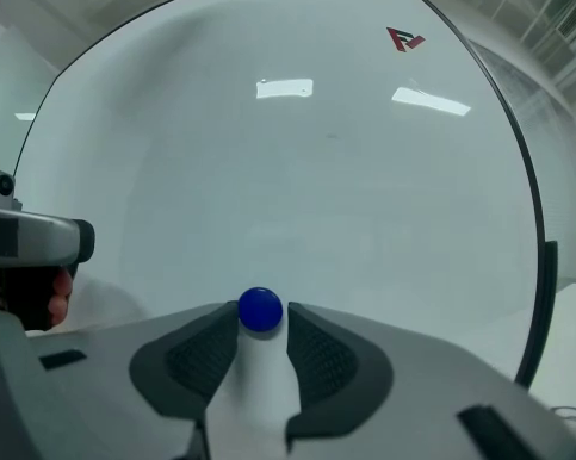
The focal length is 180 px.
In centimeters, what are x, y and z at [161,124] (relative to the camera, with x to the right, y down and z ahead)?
(-13.7, -11.6, 14.8)

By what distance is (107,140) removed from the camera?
0.471 feet

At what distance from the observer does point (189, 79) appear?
6.03 inches

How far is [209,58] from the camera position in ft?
0.513

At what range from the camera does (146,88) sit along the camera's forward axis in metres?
0.151

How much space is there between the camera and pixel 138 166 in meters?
0.144

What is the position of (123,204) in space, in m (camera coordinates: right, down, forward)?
(-0.170, -0.024, 0.140)

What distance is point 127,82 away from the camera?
0.498 feet

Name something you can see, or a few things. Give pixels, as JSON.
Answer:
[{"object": "small round blue magnet", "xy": [260, 309]}, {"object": "large whiteboard", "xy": [329, 172]}]

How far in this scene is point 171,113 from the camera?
0.490 feet

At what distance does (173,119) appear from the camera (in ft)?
0.489
